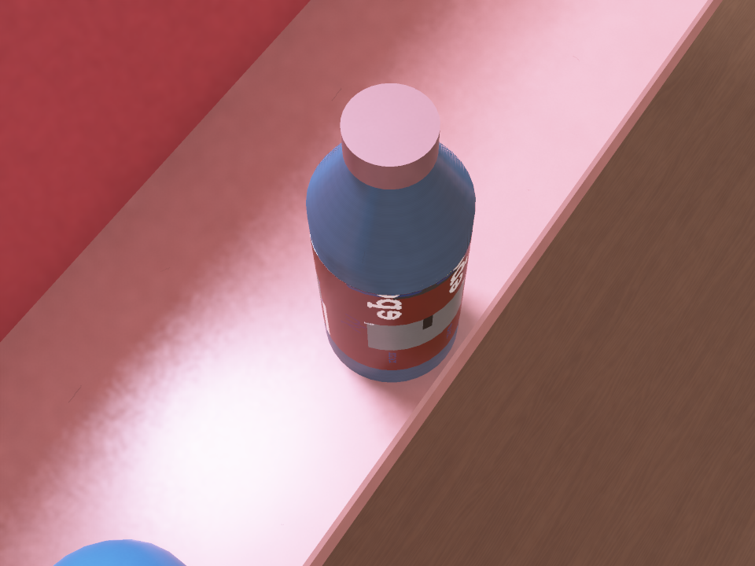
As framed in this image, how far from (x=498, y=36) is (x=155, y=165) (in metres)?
0.181

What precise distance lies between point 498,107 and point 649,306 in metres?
0.893

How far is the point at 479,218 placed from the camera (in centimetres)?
44.9

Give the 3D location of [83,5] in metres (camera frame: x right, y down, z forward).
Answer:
(-0.107, -0.101, 0.358)

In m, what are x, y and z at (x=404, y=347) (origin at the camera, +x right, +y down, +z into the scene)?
(0.010, 0.025, 0.381)

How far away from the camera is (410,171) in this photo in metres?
0.293

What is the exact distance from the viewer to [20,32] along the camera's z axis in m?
0.338

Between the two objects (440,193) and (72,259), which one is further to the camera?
(72,259)

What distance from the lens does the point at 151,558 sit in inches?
13.18

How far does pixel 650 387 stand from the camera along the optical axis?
1.259 m

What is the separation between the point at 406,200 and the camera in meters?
0.307

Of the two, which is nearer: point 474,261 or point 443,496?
point 474,261

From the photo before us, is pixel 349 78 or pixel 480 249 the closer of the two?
pixel 480 249

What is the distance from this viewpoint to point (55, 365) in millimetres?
422

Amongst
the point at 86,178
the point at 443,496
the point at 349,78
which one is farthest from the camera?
the point at 443,496

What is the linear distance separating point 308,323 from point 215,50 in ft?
0.440

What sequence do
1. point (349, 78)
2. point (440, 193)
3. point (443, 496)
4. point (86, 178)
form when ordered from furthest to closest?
point (443, 496) > point (349, 78) > point (86, 178) > point (440, 193)

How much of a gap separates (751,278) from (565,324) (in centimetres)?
26.3

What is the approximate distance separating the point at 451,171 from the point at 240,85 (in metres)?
0.196

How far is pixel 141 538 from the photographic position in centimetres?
38.9

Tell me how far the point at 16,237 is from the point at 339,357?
0.459 ft

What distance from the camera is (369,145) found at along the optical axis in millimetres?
291

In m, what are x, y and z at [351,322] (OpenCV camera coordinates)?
(-0.010, 0.015, 0.368)
